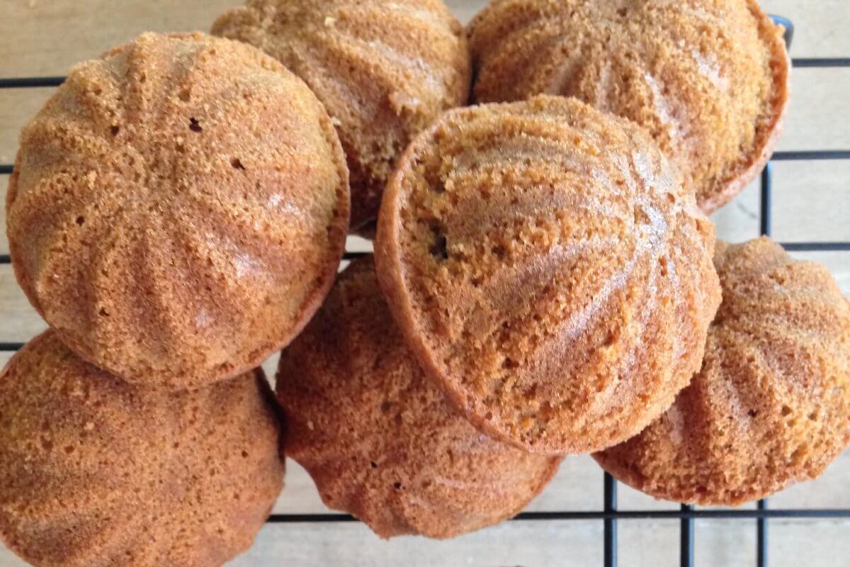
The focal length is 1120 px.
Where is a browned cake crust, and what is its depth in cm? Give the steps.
Position in the image: (547, 272)
Opposite edges: (445, 116), (649, 422)
Apparent size = √((649 - 445)² + (422 - 116)²) = 368 px
Actual size ≈ 6.8 cm
Depth = focal length × actual size / apparent size = 1120 × 6.8 / 368 = 20.7 cm
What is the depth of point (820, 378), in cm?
23.5
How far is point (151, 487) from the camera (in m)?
0.232
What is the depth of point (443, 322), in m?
0.205
